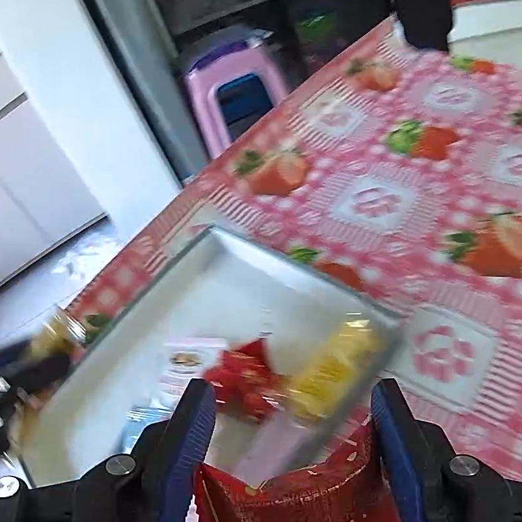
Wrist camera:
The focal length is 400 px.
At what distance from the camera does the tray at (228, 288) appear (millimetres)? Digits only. 358
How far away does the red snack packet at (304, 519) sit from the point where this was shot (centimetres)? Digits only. 9.9
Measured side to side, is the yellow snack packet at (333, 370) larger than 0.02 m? yes
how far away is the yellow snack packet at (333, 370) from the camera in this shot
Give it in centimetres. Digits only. 25.6
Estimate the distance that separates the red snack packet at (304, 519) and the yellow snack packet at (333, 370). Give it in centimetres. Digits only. 15.9
